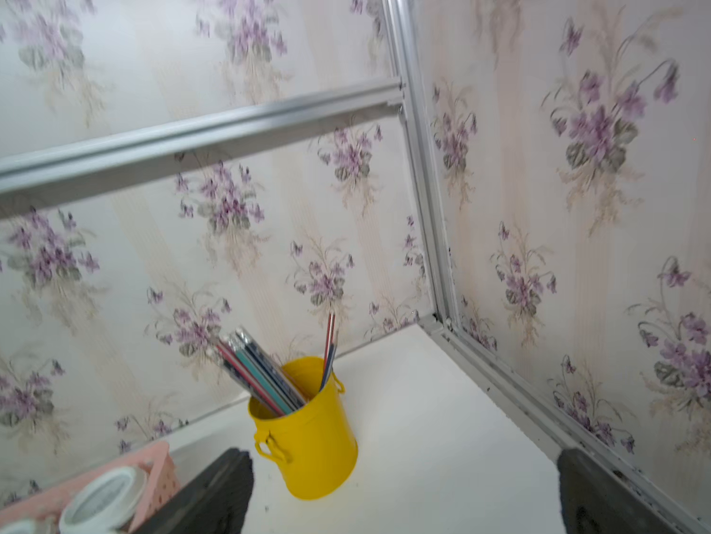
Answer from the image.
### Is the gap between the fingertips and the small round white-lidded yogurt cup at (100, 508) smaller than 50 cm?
yes

